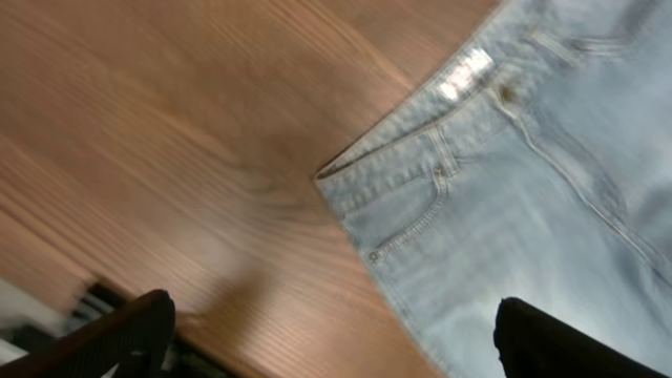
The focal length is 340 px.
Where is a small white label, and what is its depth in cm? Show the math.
Pixel: (477, 62)
Endpoints: (443, 95), (485, 52)
Span in the image = sqrt((485 - 443)^2 + (95 - 52)^2) = 60 px
True span ≈ 5.4 cm
Depth = focal length * true span / span in the image = 340 * 5.4 / 60 = 30.6 cm
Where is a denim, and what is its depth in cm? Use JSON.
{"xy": [498, 193], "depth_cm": 34.0}
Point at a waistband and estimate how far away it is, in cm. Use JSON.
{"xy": [530, 37], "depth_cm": 31.2}
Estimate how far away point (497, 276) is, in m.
0.358
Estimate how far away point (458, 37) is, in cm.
31.1
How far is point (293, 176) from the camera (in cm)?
33.6
